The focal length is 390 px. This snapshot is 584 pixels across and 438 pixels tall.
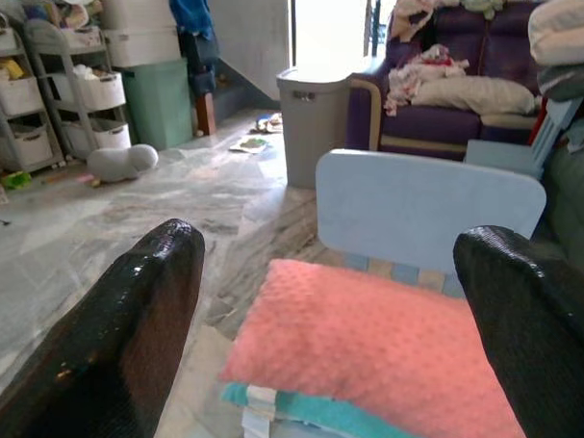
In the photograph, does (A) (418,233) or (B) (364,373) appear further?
(A) (418,233)

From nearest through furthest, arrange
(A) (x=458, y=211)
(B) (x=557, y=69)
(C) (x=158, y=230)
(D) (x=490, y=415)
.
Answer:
(C) (x=158, y=230) < (D) (x=490, y=415) < (A) (x=458, y=211) < (B) (x=557, y=69)

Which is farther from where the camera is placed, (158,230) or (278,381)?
(278,381)

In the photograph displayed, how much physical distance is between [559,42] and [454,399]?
87.1 centimetres

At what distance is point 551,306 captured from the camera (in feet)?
0.215

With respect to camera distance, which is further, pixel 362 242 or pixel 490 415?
pixel 362 242

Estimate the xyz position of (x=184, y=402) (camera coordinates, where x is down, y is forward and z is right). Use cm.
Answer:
(45.0, 97.4, -26.4)

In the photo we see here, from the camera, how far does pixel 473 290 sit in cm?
9.4

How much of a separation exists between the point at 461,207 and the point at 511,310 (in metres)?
0.593

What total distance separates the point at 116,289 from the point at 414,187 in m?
0.623

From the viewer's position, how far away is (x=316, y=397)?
57.5 centimetres

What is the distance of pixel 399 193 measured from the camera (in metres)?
0.654

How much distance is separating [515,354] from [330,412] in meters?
0.556

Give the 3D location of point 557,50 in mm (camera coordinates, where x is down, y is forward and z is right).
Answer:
(-398, 914, 627)

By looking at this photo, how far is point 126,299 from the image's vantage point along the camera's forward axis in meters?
0.066

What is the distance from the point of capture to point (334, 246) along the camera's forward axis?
2.392 feet

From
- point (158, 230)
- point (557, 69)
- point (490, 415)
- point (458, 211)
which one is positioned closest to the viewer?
point (158, 230)

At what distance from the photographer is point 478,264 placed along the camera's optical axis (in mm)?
91

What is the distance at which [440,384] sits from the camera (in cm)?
49.8

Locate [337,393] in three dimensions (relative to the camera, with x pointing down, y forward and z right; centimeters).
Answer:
(23.4, 53.2, 6.1)

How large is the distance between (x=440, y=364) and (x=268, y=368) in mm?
234

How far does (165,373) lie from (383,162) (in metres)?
0.614

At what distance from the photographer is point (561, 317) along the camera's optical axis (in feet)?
0.208
